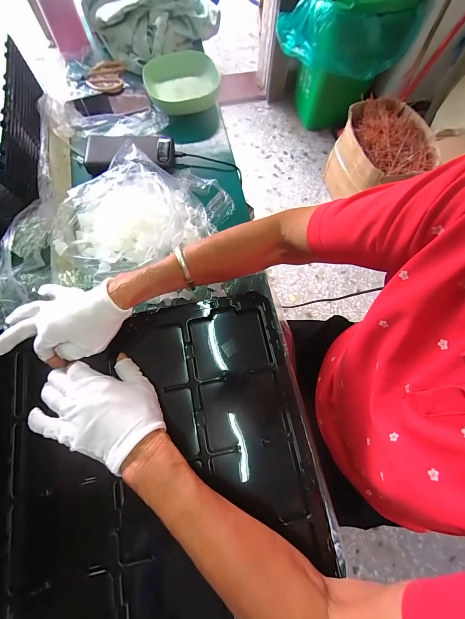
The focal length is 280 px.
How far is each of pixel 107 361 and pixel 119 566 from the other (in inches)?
8.26

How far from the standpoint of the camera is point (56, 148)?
530mm

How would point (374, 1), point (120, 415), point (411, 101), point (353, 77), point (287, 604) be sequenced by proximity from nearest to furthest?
point (287, 604), point (120, 415), point (374, 1), point (353, 77), point (411, 101)

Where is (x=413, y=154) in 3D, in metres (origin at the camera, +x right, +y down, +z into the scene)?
(0.724, -0.619, 1.130)

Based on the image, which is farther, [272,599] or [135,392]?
[135,392]

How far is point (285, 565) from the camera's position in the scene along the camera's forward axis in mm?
233

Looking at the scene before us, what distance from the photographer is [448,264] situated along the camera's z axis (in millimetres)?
217

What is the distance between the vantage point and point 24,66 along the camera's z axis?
527 millimetres

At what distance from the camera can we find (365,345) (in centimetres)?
31.1

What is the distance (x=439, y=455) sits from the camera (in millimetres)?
225

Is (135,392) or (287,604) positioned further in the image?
(135,392)

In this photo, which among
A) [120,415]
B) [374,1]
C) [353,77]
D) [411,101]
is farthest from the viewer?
[411,101]

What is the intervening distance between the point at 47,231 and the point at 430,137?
1.488 m

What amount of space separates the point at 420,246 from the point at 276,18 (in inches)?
65.20

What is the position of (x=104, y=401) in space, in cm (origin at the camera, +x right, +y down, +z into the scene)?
(-13.2, 9.5, 29.1)

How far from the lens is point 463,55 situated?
4.212ft

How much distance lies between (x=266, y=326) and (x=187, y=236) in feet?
0.597

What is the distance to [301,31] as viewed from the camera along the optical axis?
3.890 feet

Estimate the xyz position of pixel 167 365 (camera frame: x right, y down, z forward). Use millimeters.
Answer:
(-85, 74, 372)

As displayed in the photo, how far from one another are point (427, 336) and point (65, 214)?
0.511m

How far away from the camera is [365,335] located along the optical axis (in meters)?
0.307

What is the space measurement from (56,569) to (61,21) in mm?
891

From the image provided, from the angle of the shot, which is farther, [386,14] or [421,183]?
[386,14]
